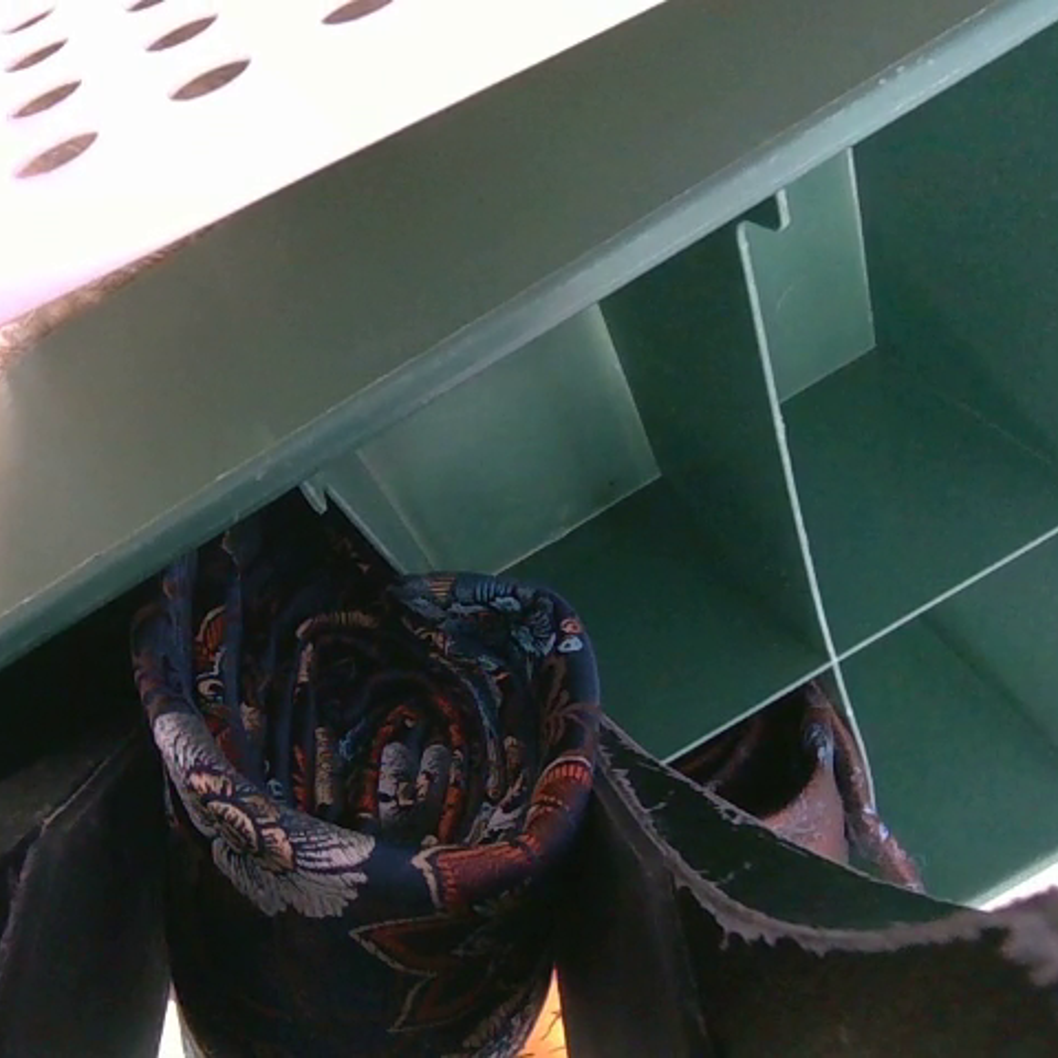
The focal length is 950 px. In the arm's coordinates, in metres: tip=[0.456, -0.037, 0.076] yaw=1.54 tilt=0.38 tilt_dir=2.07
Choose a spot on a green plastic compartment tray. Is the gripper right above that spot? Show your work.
Green plastic compartment tray: pixel (796, 336)
Spot straight below the gripper: (368, 690)
Gap right in the picture ≈ 0.117 m
Gap up in the picture ≈ 0.018 m
Picture right, in the arm's axes = (cos(yaw), sin(yaw)) = (cos(1.54), sin(1.54)) = (0.031, 1.000)
Picture up, in the arm's axes = (-sin(yaw), cos(yaw)) = (-1.000, 0.031)
Move = gap right · picture right + gap up · picture up = 0.117 · (0.031, 1.000) + 0.018 · (-1.000, 0.031) = (-0.014, 0.118) m
New position = tip + move = (0.456, -0.037) + (-0.014, 0.118) = (0.442, 0.081) m
Distance to move = √((-0.014)² + 0.118²) = 0.119 m
Lined up (within 0.02 m)? 0.119 ≥ 0.02, so no
